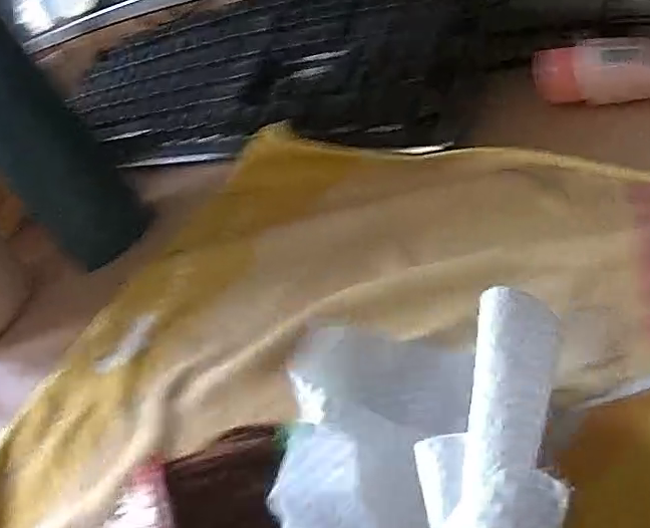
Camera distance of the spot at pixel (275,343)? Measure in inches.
12.2 inches.

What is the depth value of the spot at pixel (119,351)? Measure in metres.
0.372 metres.

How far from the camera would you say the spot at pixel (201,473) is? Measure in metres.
0.189 metres.

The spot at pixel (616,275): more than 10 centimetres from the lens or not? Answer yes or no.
Yes.

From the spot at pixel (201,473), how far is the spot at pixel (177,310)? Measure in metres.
0.189 metres.

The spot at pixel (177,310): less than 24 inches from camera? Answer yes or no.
Yes.

